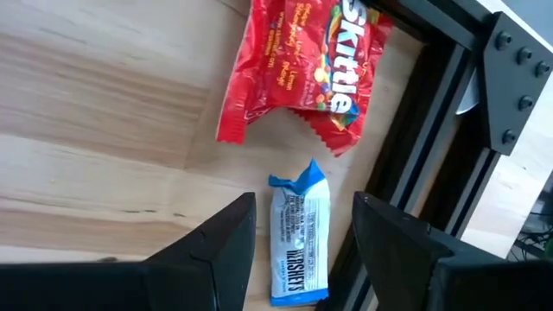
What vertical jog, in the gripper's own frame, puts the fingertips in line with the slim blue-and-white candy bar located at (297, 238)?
down 1.2 inches

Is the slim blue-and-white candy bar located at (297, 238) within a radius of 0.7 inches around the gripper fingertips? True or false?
false

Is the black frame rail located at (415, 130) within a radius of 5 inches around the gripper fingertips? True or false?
true

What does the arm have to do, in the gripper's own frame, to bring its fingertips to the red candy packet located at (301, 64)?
left 0.1 inches, then up 2.0 inches, then forward 0.8 inches

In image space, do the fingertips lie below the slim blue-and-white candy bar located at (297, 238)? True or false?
false

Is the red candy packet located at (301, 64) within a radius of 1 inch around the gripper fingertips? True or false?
false

